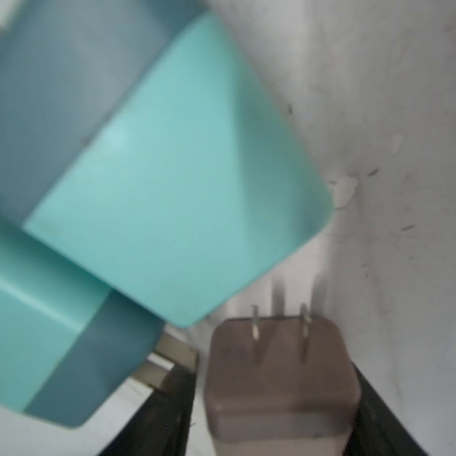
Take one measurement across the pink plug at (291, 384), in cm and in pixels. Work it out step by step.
Actual size ≈ 4.1 cm
Opposite edges: (203, 384), (360, 384)
Size in the image = 360 - 203 = 157 px
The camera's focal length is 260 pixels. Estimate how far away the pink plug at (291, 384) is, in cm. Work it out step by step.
Distance = focal length · actual size / size in the image = 260 · 4.1 / 157 = 6.8 cm
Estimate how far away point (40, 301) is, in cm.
4.4
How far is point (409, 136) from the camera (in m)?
0.06
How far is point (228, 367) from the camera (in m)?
0.07
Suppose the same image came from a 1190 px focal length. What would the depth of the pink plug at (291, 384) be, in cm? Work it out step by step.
Distance = focal length · actual size / size in the image = 1190 · 4.1 / 157 = 31.1 cm
